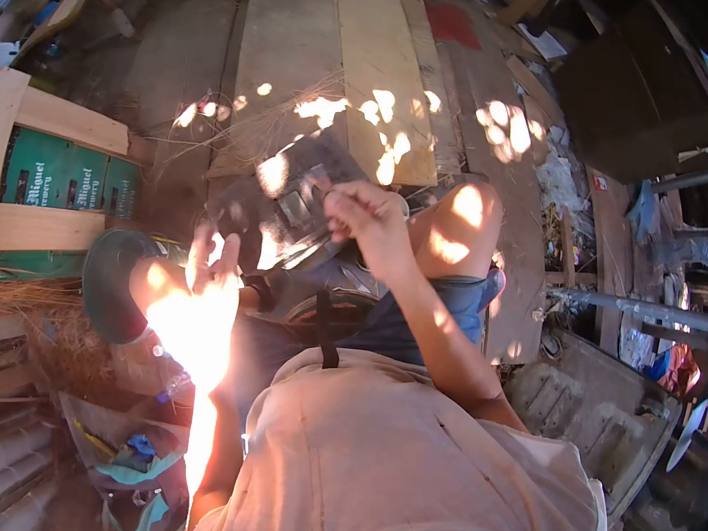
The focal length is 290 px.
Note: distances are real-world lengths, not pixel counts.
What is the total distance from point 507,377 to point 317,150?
118.2 cm

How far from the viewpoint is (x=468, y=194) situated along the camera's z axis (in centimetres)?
42.8

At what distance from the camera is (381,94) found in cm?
87.7

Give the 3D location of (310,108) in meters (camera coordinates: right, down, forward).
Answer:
(-0.134, -0.532, 0.874)

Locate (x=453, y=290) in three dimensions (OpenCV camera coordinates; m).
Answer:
(0.153, 0.036, 0.430)

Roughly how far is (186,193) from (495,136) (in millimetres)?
1154

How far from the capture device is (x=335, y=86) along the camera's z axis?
88.0cm

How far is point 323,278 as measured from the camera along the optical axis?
886 mm

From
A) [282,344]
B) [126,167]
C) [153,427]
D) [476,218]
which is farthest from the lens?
[126,167]

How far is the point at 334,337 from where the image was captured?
1.601ft

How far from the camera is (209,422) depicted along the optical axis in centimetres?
28.8

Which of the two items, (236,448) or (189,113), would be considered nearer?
(236,448)

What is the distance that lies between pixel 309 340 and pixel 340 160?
311 mm

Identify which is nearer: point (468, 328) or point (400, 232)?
point (400, 232)

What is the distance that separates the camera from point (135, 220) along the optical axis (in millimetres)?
835

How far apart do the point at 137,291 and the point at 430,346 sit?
46.7 centimetres

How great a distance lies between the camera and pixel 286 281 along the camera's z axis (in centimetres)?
89.0

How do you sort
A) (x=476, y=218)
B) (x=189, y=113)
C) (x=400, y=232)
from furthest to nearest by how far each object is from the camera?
(x=189, y=113), (x=476, y=218), (x=400, y=232)

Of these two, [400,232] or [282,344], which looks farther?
[282,344]

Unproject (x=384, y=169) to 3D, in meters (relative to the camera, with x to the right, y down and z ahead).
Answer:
(0.099, -0.298, 0.871)

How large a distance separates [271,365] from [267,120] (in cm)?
74.0

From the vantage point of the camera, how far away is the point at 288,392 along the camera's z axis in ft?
1.129

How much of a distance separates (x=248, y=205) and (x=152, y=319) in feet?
0.817
